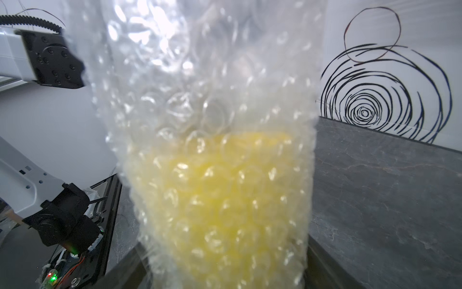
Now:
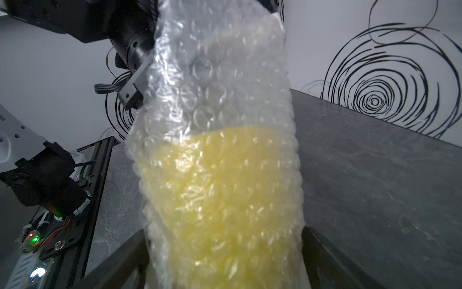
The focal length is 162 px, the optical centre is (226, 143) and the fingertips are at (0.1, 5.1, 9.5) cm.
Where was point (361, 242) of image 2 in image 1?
[359, 257]
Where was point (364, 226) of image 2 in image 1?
[362, 241]
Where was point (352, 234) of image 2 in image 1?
[350, 249]
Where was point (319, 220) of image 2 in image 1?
[318, 238]
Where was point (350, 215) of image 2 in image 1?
[348, 230]
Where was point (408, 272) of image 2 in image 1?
[409, 284]
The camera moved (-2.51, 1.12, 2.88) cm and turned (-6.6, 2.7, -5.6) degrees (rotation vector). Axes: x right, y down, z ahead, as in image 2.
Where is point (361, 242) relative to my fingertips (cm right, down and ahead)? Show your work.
Same point in image 1: (359, 257)
Lens distortion: small, but non-square pixels can throw off triangulation
Depth by eye ~ 23.1 cm
Right of the camera ~ 19.3 cm
Down from the camera ~ 13.2 cm
From the fingertips = (right, down, depth) - fingertips = (19.3, 13.2, 23.1) - (0.1, 5.1, 9.5) = (19.2, 8.1, 13.6) cm
Is that point where the fingertips would close? no
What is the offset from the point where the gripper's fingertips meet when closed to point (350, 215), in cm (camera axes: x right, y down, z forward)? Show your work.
Same point in image 1: (348, 230)
Lens distortion: small
With the camera's turn undone = (348, 230) rotated by (6.6, -2.7, 5.6) degrees = (323, 215)
Disparity in x = 323 - 350 = -27 px
Pixels from centre = 323 - 226 = 97 px
Depth = (focal length * move right - pixels from centre * move ahead) / disparity = (162 * (-2.51) - 97 * 2.88) / (-27) = (-406.62 - 279.36) / (-27) = -685.98 / (-27) = 25.4 cm
Right of the camera ~ 19.6 cm
Down from the camera ~ 10.5 cm
From the fingertips = (right, down, depth) - fingertips = (19.6, 10.5, 25.4) - (0.1, 5.1, 9.5) = (19.5, 5.4, 15.9) cm
Is that point where the fingertips would close? no
